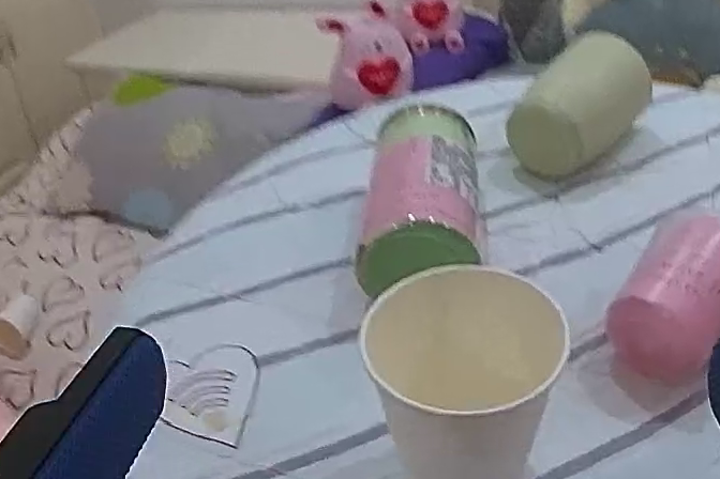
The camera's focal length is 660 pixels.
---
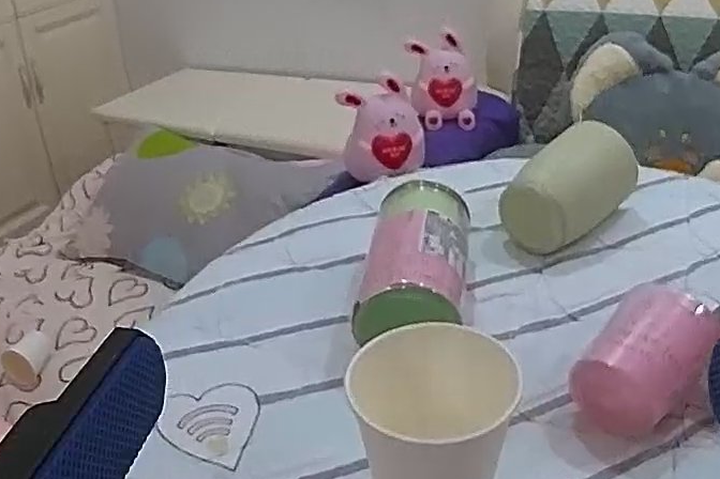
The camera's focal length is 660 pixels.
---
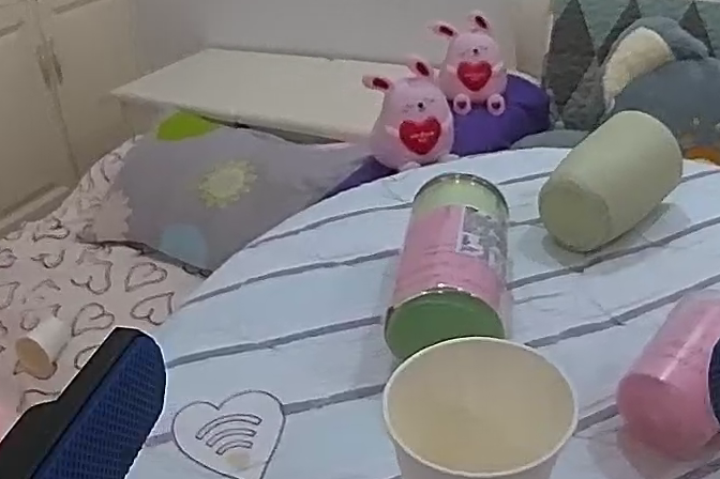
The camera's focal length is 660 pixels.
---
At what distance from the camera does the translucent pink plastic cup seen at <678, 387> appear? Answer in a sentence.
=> In this image, the depth of the translucent pink plastic cup seen at <678, 387> is roughly 276 mm.
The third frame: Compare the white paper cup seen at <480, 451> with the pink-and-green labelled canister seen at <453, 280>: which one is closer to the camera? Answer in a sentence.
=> Comparing how far the white paper cup seen at <480, 451> and the pink-and-green labelled canister seen at <453, 280> are from the camera, the nearer is the white paper cup.
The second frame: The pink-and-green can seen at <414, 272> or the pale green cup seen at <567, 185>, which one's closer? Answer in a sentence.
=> Comparing how far the pale green cup seen at <567, 185> and the pink-and-green can seen at <414, 272> are from the camera, the nearer is the pink-and-green can.
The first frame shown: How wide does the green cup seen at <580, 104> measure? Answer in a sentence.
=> A grasp on the green cup seen at <580, 104> requires a jaw opening of about 78 mm.
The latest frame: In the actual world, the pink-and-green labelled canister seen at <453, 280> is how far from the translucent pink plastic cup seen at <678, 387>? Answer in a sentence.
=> Measured in 3D, the distance from the pink-and-green labelled canister seen at <453, 280> to the translucent pink plastic cup seen at <678, 387> is 129 mm.
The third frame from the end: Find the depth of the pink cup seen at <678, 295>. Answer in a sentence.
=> Judging by eye, the pink cup seen at <678, 295> is 276 mm from the camera.
